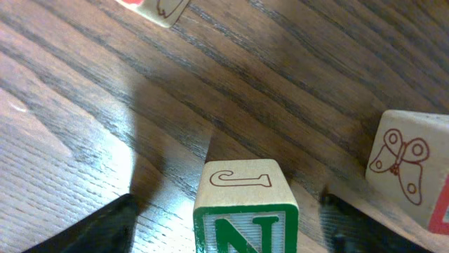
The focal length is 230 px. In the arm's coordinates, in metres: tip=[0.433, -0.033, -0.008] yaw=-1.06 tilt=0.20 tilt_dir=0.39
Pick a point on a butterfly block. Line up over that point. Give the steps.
Butterfly block: at (407, 169)
Where the gripper would land: (224, 205)
Gap right in the image ≈ 0.058 m
Gap up in the image ≈ 0.026 m
Image right, in the arm's axes = (cos(yaw), sin(yaw)) = (cos(-1.06), sin(-1.06)) = (0.489, -0.872)
Image up, in the arm's axes = (-sin(yaw), cos(yaw)) = (0.872, 0.489)
Move = gap right × image right + gap up × image up = 0.058 × (0.489, -0.872) + 0.026 × (0.872, 0.489) = (0.051, -0.038) m
Target = tip + move = (0.433, -0.033) + (0.051, -0.038) = (0.484, -0.071) m
Length of the move = √(0.051² + (-0.038)²) = 0.064 m
Lined up to begin with (within 0.02 m)? 0.064 ≥ 0.02, so no
